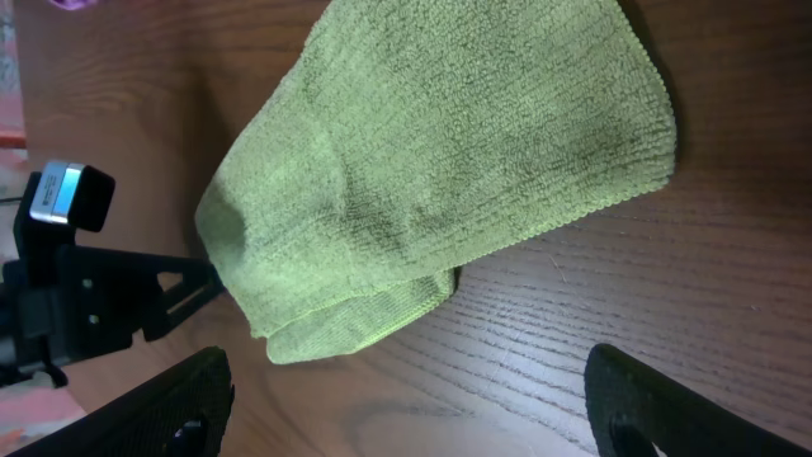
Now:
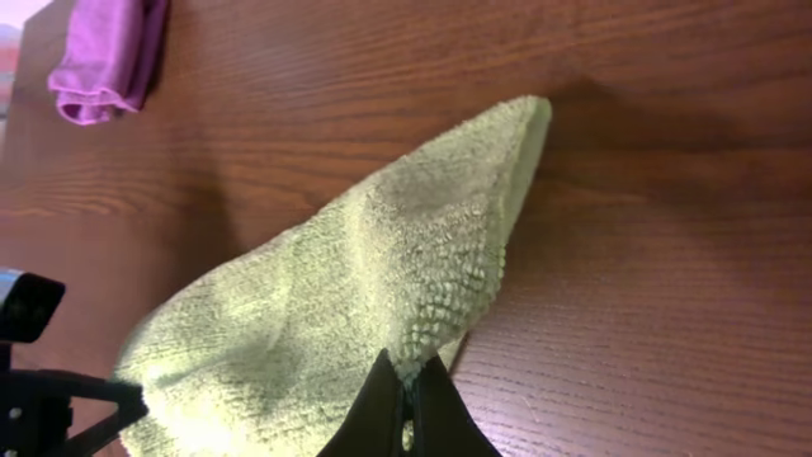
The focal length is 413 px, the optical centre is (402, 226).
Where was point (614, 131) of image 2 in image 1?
out of view
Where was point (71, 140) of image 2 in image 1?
[69, 31]
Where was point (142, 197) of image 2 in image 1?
[144, 85]
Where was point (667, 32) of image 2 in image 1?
out of view
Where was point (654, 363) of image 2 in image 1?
[722, 203]
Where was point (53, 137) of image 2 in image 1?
[55, 35]
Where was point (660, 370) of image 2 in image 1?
[730, 210]
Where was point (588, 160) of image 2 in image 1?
out of view
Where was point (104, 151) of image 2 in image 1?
[102, 41]
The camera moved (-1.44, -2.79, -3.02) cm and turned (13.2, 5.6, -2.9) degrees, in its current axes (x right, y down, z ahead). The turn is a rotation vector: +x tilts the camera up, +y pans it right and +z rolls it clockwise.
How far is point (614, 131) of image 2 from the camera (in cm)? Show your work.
In image 1: out of view, so can't triangulate
Estimated depth ≈ 18.6 cm
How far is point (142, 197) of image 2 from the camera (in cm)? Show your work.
In image 1: (144, 85)
Lens distortion: small
Corrected for the turn = (144, 85) rotated by (-13.2, -5.6, 2.9) degrees = (106, 166)
Disparity in x = 106 − 142 = -36 px
Pixels from centre = 106 − 402 = -296 px
Depth = (focal length × move right − pixels from centre × move ahead) ÷ disparity = (413 × (-1.44) − (-296) × (-3.02)) ÷ (-36) = (-594.72 − 893.92) ÷ (-36) = -1488.64 ÷ (-36) = 41.4 cm
